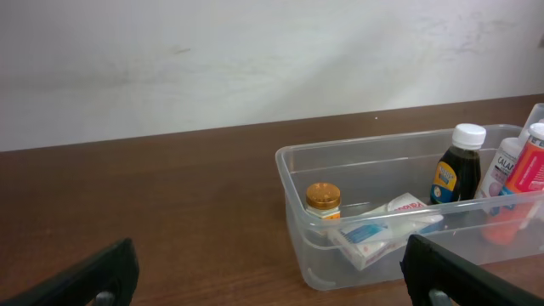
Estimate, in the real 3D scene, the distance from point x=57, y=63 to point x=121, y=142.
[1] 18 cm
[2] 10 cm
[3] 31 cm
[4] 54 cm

[1]

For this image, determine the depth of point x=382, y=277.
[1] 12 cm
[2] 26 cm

[2]

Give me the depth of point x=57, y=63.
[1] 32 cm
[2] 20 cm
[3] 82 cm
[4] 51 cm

[4]

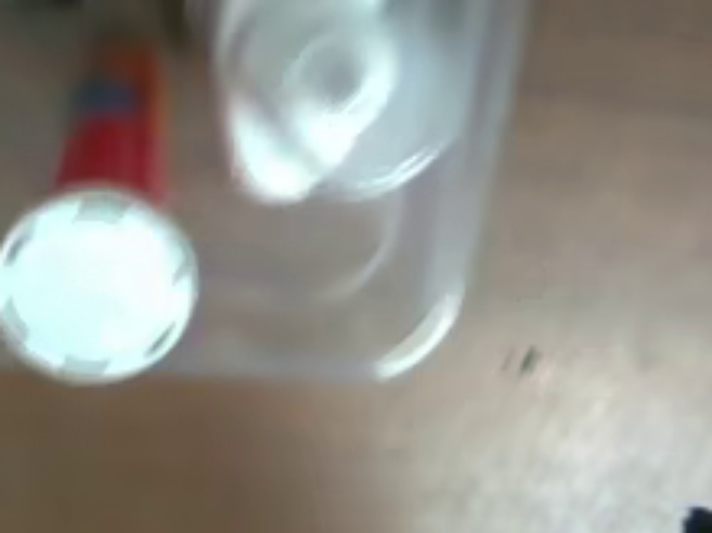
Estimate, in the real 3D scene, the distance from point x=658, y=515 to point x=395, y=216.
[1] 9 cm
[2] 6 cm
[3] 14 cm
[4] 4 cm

[3]

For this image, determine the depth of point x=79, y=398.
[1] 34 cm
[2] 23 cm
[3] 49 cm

[1]

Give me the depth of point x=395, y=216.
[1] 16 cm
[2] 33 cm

[2]

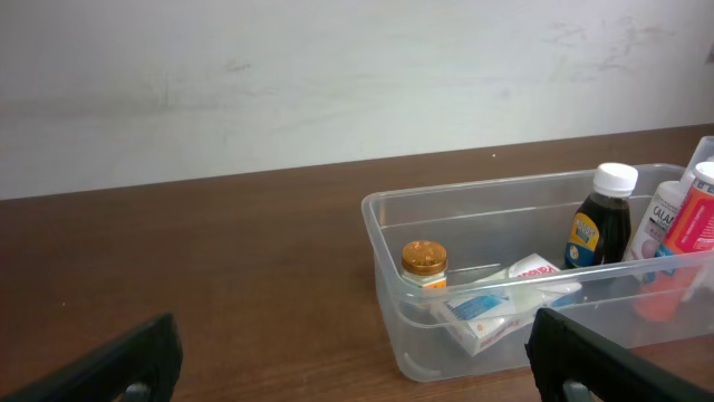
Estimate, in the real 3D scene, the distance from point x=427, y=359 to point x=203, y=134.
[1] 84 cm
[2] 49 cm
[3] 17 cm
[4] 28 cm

[2]

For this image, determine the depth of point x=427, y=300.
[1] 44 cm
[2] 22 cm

[2]

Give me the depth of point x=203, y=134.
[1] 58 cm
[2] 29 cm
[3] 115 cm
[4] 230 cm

[1]

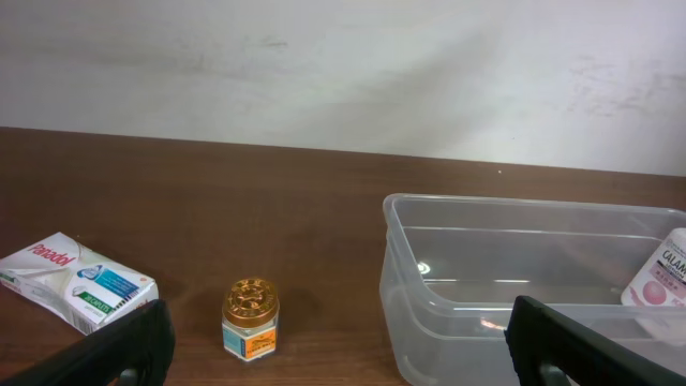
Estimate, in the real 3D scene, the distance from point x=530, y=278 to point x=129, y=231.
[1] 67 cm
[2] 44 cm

[2]

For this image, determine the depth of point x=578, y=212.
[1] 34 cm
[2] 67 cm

[1]

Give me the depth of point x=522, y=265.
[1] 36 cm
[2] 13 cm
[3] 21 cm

[1]

